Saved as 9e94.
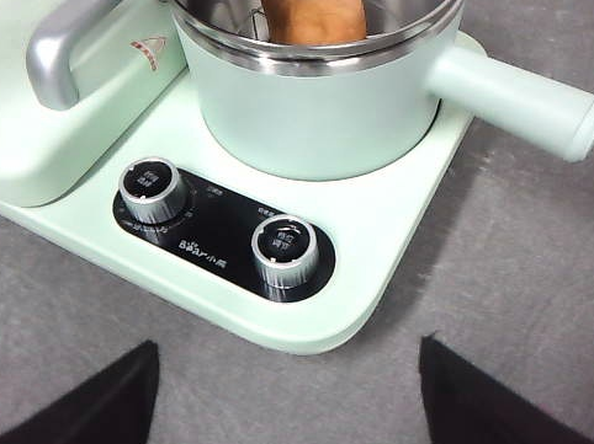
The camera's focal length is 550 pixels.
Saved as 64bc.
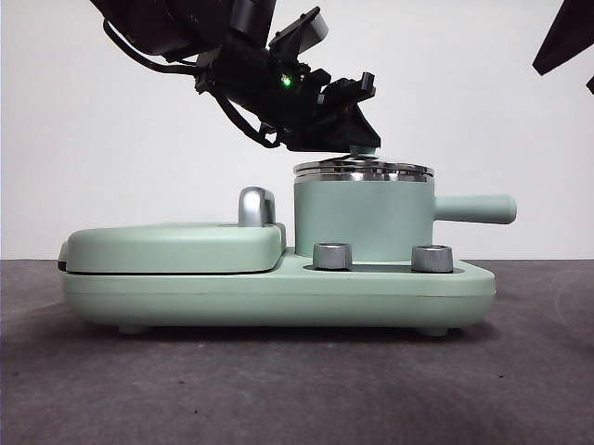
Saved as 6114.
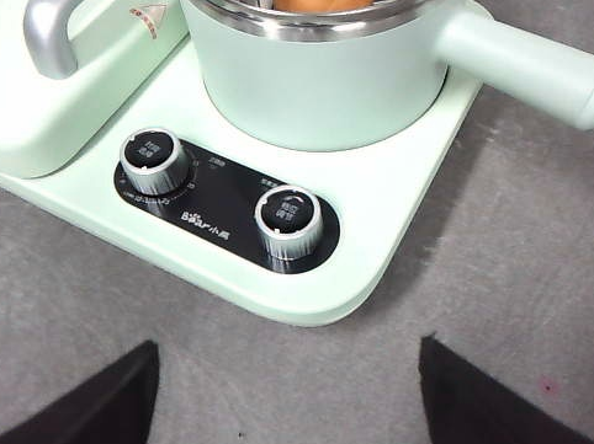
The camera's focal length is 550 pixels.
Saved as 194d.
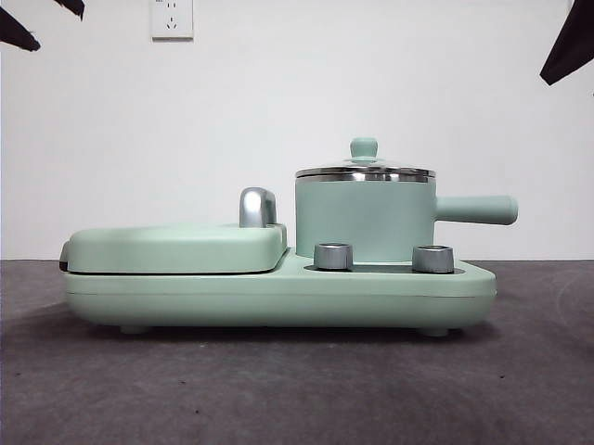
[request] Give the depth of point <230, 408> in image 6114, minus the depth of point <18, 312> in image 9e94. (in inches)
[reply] -2 inches
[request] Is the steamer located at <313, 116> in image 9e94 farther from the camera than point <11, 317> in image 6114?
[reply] no
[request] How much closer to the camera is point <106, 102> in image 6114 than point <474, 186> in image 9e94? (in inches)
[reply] 2 inches
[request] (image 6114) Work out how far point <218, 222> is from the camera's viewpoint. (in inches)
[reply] 12 inches
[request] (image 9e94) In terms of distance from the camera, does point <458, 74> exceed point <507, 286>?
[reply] no
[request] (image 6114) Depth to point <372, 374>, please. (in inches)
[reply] 12 inches
